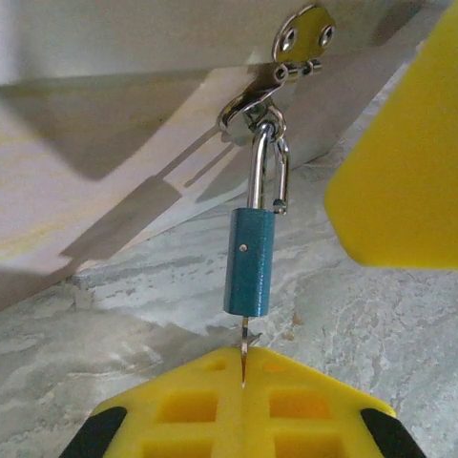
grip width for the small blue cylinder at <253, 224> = 1.0 cm
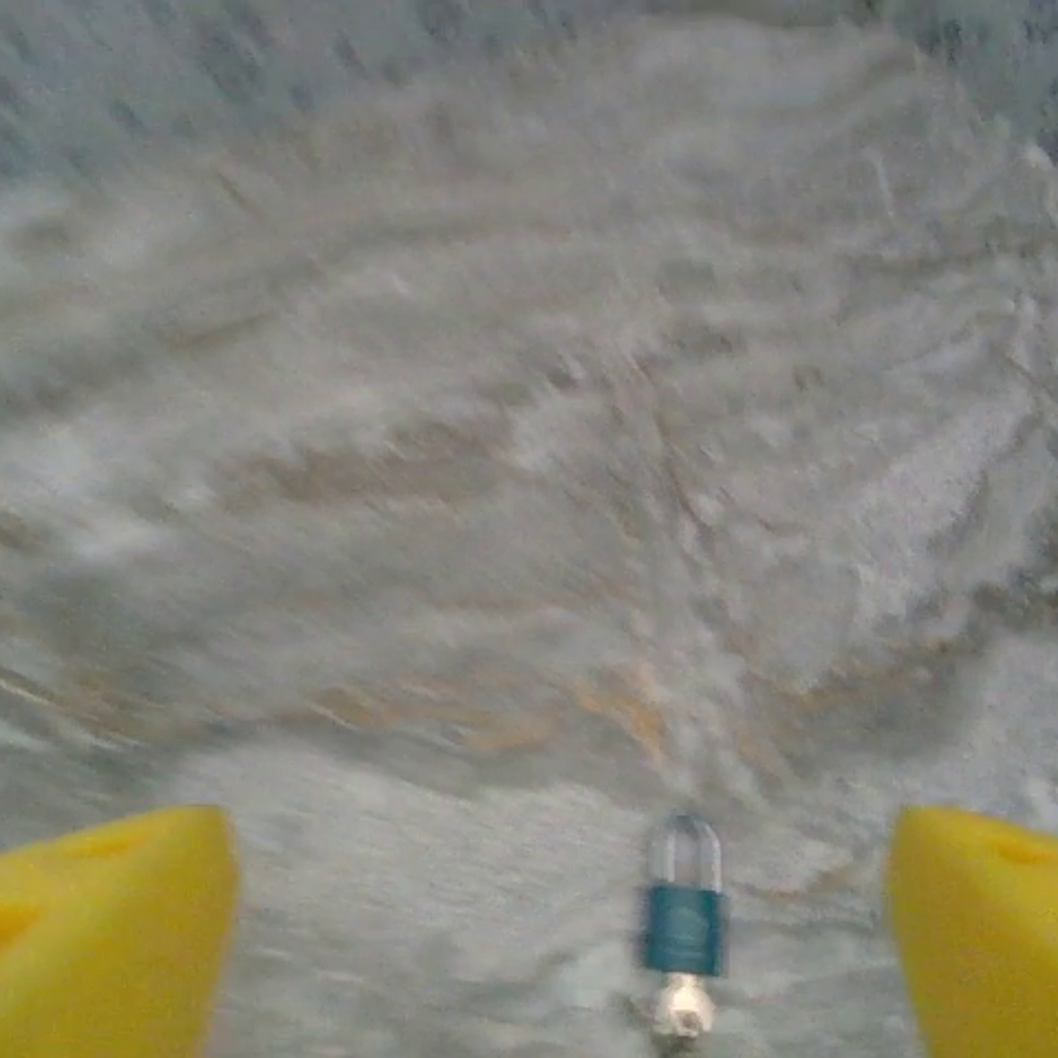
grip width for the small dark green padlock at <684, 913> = 2.4 cm
